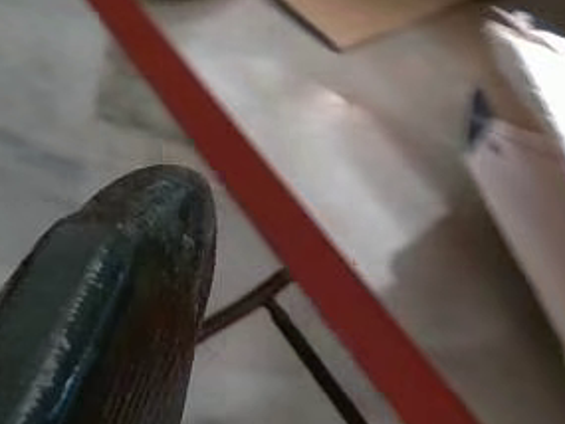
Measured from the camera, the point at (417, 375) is 14.1 centimetres away.
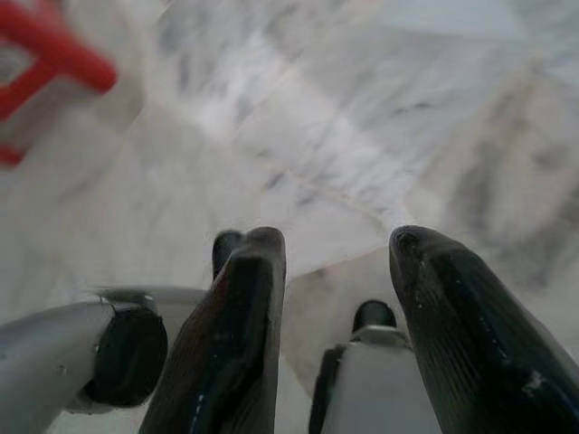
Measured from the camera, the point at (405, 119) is 65.0 centimetres away.
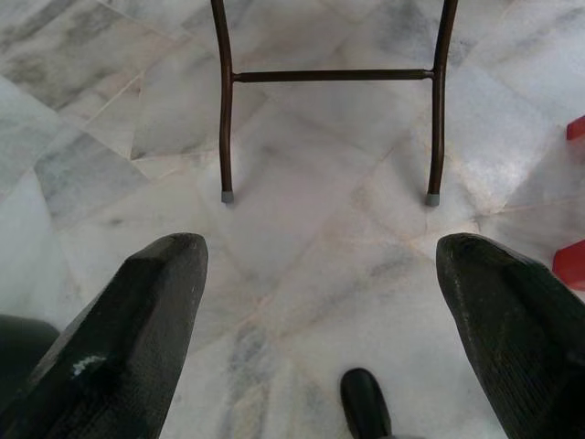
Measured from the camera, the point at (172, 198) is 79.8 centimetres away.
